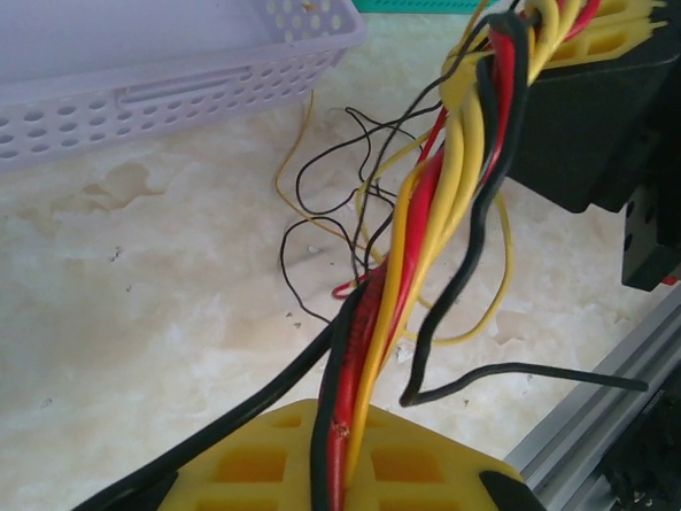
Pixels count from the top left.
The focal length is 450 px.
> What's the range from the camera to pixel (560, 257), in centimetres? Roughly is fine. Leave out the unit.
44
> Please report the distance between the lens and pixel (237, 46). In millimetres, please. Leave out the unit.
345
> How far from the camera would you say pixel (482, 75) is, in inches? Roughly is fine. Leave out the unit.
3
